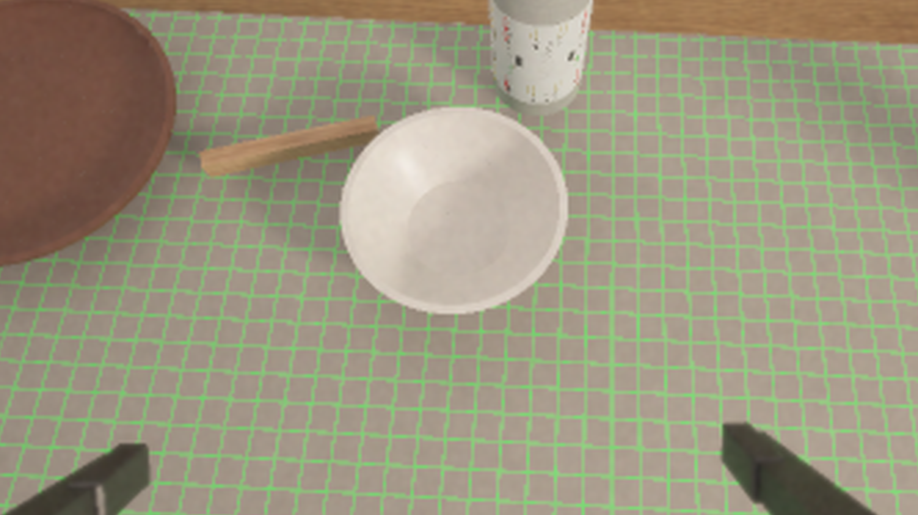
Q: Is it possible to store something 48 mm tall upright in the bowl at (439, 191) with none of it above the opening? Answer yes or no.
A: no
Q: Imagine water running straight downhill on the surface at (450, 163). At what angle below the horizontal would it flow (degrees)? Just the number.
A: 42
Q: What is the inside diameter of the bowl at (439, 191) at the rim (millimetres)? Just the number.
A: 118
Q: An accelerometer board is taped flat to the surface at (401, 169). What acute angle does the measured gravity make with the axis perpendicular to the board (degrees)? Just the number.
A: 47
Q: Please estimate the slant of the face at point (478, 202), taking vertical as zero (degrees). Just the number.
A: 89
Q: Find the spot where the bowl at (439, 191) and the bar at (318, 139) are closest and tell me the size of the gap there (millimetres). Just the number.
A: 26
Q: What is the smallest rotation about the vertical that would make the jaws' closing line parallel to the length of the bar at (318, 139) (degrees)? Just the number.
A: 12
